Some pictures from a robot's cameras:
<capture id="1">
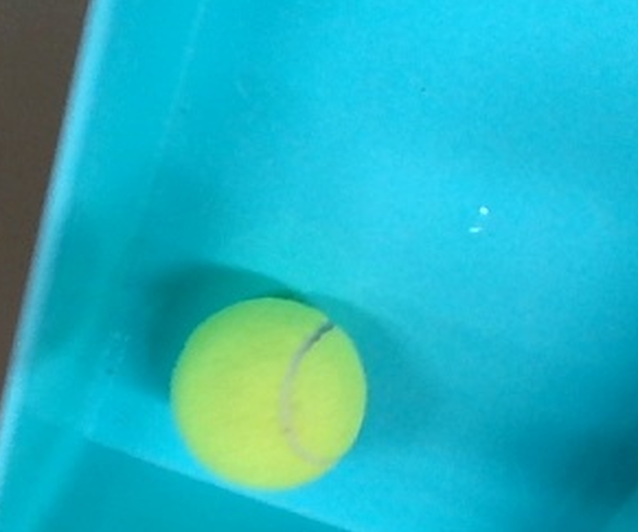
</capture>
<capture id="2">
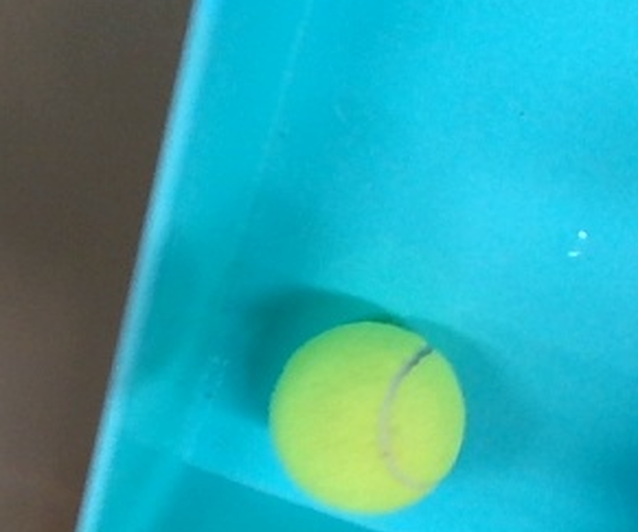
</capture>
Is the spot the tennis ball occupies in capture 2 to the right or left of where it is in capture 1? Right.
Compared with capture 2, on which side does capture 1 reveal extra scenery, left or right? Right.
